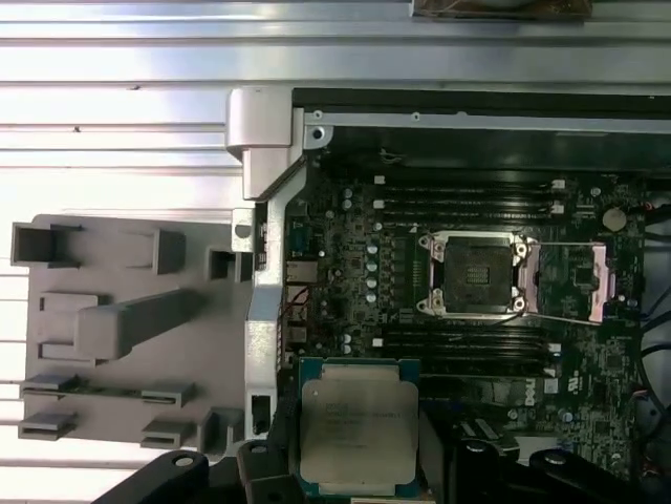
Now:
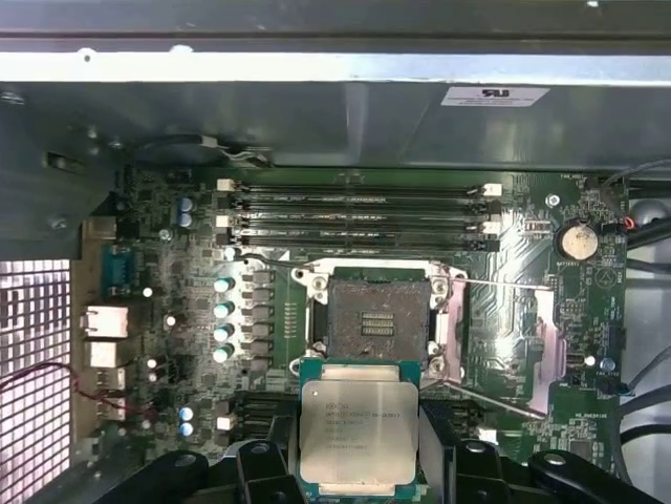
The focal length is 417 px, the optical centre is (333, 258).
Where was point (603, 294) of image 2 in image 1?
[629, 255]
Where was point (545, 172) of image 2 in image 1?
[590, 173]
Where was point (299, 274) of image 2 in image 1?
[423, 241]
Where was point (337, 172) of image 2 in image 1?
[450, 172]
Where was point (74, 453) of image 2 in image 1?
[283, 360]
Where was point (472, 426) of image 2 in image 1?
[544, 343]
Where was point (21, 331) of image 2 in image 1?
hidden
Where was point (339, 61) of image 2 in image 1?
[534, 121]
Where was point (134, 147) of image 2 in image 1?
[334, 154]
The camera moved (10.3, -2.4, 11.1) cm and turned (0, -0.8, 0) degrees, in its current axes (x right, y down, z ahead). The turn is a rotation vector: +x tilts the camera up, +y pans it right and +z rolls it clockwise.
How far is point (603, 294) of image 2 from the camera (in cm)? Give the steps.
In image 1: (629, 255)
Lens distortion: small
Corrected for the turn = (629, 255) rotated by (0, 0.8, 0) degrees = (638, 255)
Parallax in y = 255 - 294 = -39 px
Pixels from centre = 255 - 258 = -3 px
Depth = (focal length · move down - pixels from centre · move ahead) / parallax = (417 · (-2.4) - (-3) · 11.1) / (-39) = (-1000.8 - (-33.3)) / (-39) = -967.5 / (-39) = 24.8 cm
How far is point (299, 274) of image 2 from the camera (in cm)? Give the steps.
In image 1: (423, 241)
Lens distortion: small
Corrected for the turn = (423, 241) rotated by (0, 0.8, 0) degrees = (429, 241)
Parallax in x = 429 - 299 = 130 px
Pixels from centre = 429 - 333 = 96 px
Depth = (focal length · move right - pixels from centre · move ahead) / parallax = (417 · 10.3 - 96 · 11.1) / 130 = (4295.1 - 1065.6) / 130 = 3229.5 / 130 = 24.8 cm
